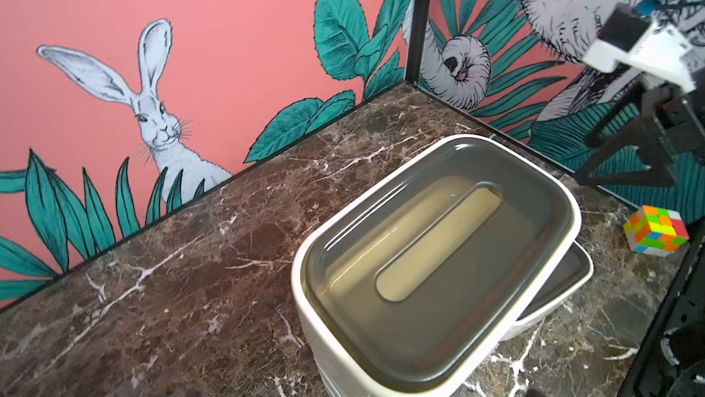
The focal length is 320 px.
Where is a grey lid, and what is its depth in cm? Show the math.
Location: (446, 244)
Opposite edges: (372, 194), (502, 316)
Apparent span = sqrt((502 - 372)^2 + (316 - 194)^2) = 178 px
Real span ≈ 10.8 cm
Depth = focal length * real span / apparent span = 320 * 10.8 / 178 = 19.4 cm
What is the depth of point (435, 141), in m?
0.74
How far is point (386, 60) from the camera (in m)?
0.84
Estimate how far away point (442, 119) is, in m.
0.79
